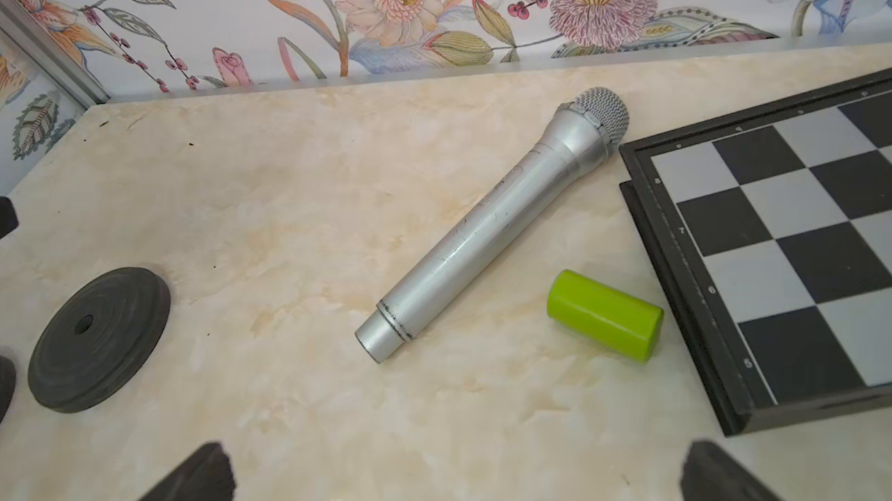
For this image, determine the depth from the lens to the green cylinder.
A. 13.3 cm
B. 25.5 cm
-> B
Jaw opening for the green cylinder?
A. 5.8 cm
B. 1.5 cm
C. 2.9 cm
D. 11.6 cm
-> C
